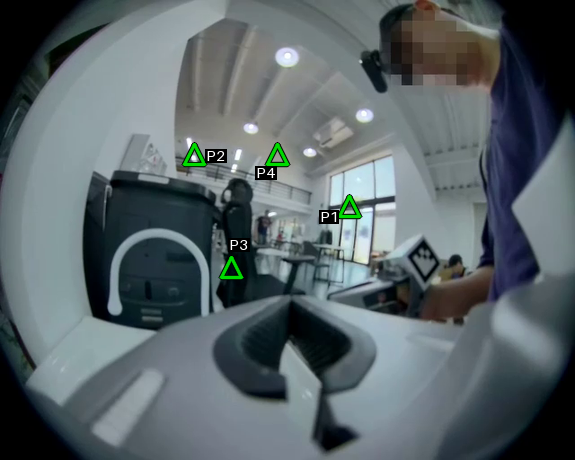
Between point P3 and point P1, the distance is 5.57 m.
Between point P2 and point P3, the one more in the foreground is point P3.
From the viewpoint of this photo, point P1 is 5.36 m away.
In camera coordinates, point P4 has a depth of 5.73 m.
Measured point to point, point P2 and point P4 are 3.55 m apart.
